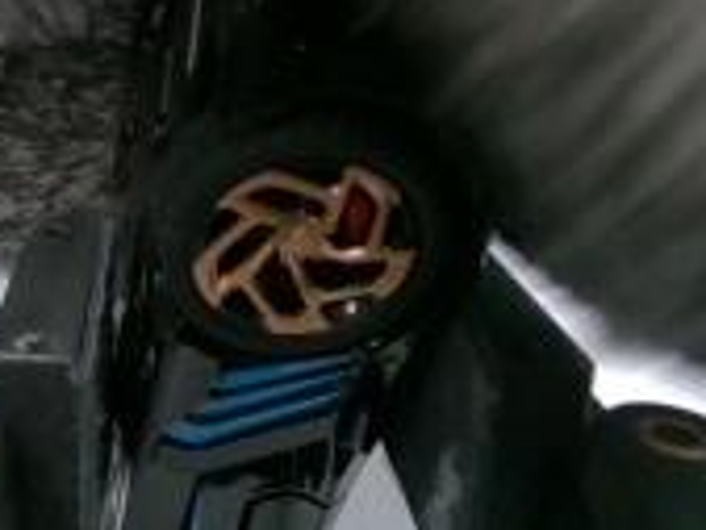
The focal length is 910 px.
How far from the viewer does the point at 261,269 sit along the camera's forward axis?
77 mm

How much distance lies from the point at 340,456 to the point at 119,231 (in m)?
0.031

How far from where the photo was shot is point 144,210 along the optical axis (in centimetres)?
7.9

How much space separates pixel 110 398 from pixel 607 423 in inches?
1.72

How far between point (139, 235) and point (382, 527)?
132 mm

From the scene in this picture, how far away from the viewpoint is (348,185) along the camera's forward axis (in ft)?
0.246

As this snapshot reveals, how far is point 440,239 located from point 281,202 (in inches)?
0.55

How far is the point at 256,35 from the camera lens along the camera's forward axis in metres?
0.068

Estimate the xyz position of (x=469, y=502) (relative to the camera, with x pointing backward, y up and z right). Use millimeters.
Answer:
(-83, -20, 9)

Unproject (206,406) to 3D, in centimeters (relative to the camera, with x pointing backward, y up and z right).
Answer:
(-8.5, -1.3, -1.4)

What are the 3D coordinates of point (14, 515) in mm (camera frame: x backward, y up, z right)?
(-67, -19, -26)

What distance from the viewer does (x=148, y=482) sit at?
0.088 meters

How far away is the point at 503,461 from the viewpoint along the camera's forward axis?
0.081 m

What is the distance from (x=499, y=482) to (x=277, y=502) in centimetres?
2.3

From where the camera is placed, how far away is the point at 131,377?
8.6 cm

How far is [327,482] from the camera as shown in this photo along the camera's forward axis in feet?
0.305

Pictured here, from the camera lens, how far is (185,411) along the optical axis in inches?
3.32
